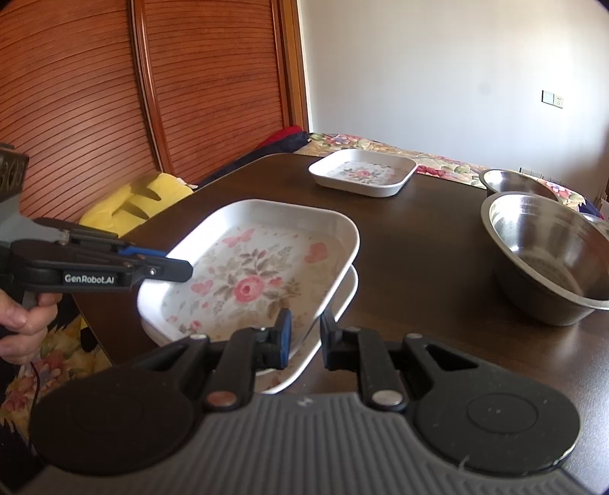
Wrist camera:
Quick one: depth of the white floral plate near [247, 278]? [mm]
174mm
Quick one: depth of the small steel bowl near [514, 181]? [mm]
318mm
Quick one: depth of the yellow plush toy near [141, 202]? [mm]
619mm
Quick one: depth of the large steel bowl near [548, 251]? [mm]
224mm
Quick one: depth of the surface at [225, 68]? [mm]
890mm
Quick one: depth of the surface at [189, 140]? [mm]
882mm
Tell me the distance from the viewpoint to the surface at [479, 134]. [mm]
1580mm
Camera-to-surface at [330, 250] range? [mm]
177mm
